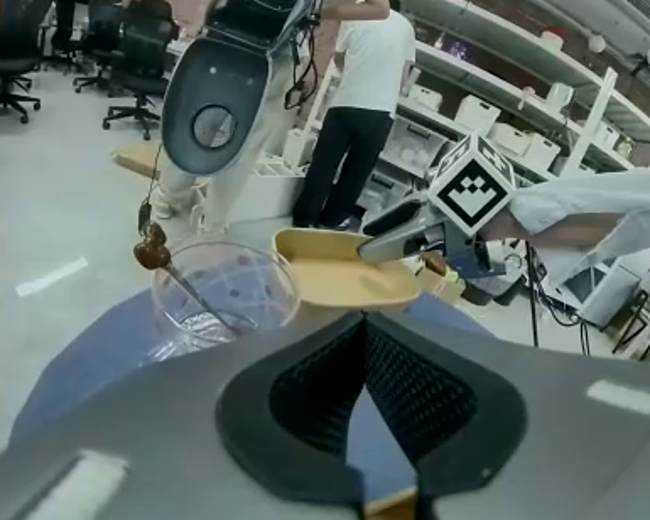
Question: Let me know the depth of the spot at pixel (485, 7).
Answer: 124.9 cm.

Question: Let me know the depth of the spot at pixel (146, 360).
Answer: 17.5 cm.

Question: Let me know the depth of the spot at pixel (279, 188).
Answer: 148.6 cm.

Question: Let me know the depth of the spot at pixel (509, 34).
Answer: 101.2 cm.

